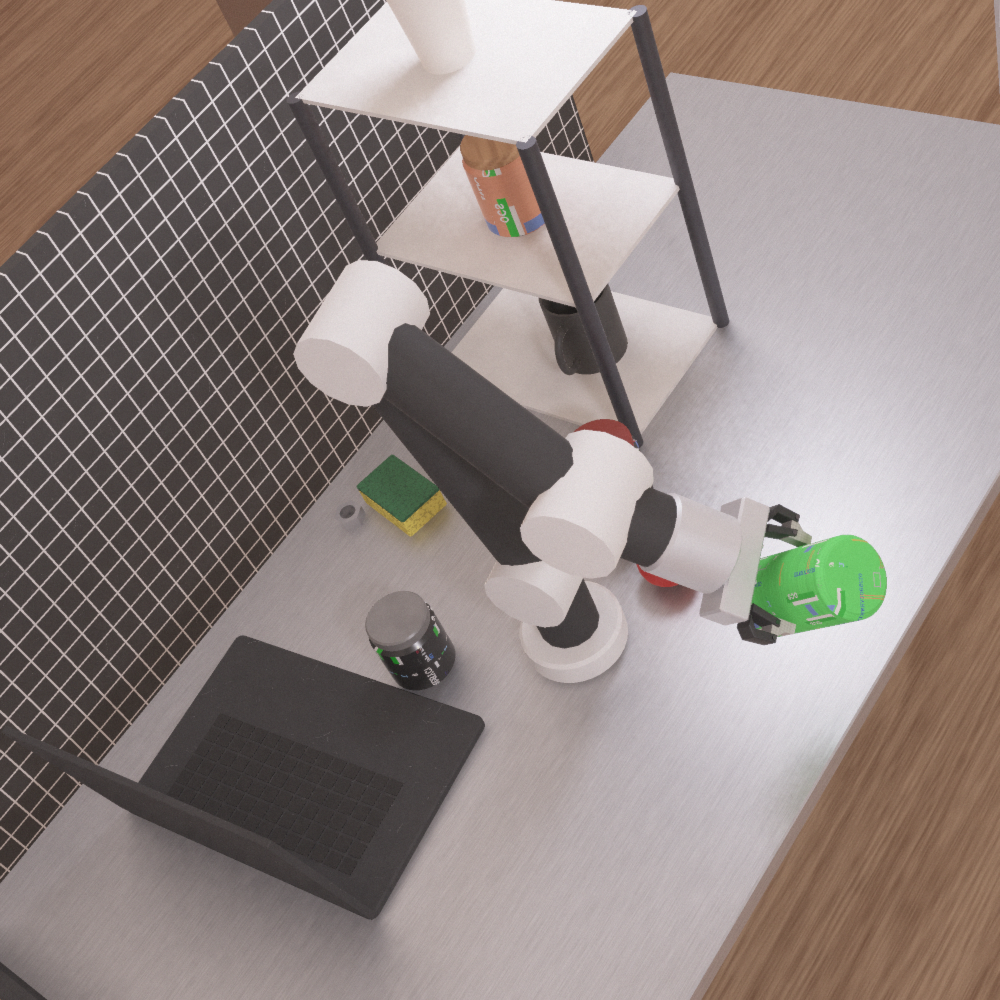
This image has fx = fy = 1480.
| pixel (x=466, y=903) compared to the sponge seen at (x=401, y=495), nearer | Pixel (x=466, y=903) |
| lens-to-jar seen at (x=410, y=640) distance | 1.6 metres |
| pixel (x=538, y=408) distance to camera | 1.9 metres |
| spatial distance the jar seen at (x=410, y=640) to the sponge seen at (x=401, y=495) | 0.3 metres |
